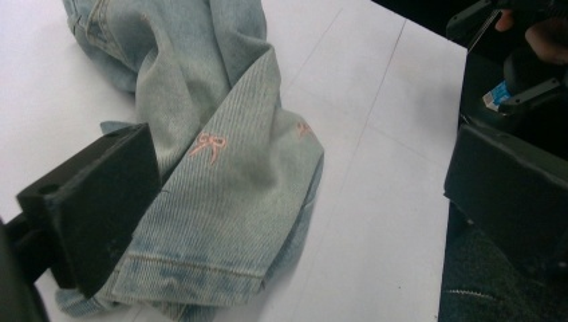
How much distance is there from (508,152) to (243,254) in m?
0.125

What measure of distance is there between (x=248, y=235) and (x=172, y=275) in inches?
1.70

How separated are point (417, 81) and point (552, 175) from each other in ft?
1.164

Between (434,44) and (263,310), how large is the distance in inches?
16.90

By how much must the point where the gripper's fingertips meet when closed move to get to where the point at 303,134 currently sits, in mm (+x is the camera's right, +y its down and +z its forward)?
(9, -14, 94)

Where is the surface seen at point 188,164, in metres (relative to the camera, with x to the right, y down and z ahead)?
(-0.050, 0.002, 0.150)

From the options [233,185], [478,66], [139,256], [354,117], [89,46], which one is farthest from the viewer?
[478,66]

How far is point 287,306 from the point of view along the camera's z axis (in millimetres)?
206

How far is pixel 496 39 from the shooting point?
2.827 feet

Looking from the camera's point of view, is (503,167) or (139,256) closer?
(503,167)

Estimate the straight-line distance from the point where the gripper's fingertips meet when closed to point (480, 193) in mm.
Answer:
58

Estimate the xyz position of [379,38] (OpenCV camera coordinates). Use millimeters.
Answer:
(133, -172, 404)

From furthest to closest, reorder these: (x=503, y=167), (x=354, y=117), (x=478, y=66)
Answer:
1. (x=478, y=66)
2. (x=354, y=117)
3. (x=503, y=167)

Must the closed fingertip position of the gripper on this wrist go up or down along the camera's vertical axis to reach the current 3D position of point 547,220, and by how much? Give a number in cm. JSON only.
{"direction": "down", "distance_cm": 1.7}

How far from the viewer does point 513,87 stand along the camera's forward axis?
311mm

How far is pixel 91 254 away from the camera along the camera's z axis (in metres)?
0.061

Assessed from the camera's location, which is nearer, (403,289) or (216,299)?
(216,299)

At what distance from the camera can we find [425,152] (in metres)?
0.319

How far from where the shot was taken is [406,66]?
0.387 meters

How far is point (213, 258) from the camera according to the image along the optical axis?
149mm

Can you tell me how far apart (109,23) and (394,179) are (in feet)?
0.877

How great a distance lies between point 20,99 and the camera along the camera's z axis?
0.231 meters

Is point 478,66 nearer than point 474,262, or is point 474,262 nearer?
point 474,262

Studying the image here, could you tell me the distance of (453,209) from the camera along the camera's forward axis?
28.9cm

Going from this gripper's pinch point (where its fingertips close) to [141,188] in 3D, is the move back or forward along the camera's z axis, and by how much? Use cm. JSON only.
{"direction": "back", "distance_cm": 2.9}

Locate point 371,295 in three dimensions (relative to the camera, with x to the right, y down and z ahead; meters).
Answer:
(0.068, 0.104, 0.225)

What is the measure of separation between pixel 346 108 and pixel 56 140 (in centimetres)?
26.6
